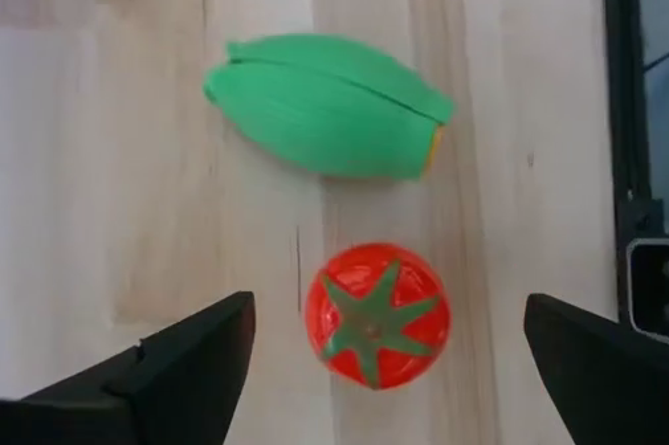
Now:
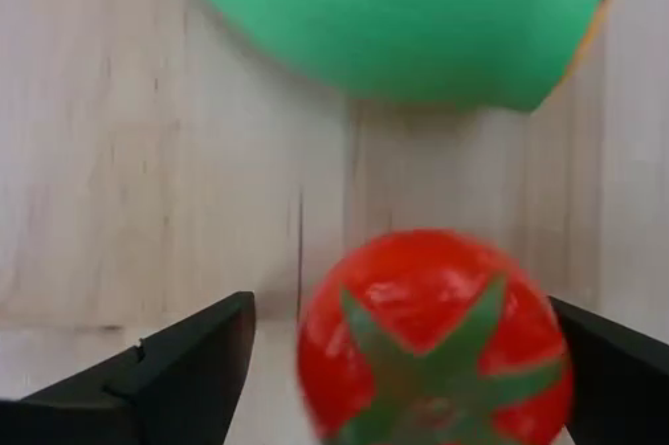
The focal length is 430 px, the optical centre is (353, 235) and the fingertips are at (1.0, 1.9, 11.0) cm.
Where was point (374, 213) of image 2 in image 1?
[342, 237]
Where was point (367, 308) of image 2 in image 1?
[337, 285]
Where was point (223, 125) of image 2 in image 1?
[250, 193]
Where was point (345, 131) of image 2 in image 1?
[325, 194]
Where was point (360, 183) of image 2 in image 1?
[333, 221]
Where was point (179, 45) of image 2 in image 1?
[222, 149]
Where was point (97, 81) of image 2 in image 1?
[179, 173]
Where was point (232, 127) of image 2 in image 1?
[255, 195]
